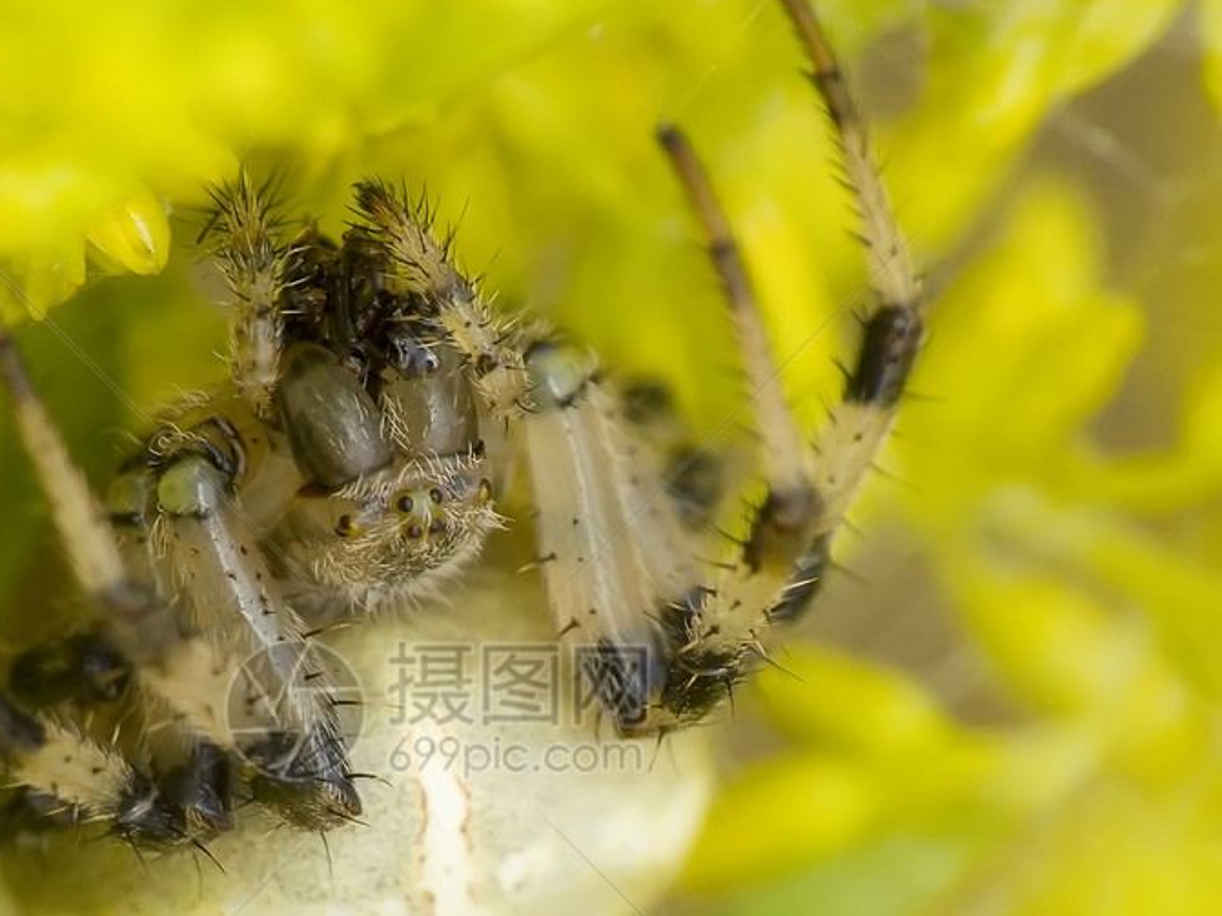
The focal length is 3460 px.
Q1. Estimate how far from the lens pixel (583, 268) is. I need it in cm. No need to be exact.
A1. 5

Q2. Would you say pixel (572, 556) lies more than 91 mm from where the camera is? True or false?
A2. False.

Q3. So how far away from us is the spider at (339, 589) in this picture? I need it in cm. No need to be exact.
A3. 6

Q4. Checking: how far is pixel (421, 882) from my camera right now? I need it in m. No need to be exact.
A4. 0.06

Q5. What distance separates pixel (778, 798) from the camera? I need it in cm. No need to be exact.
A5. 6

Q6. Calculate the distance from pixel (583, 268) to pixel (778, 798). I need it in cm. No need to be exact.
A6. 1

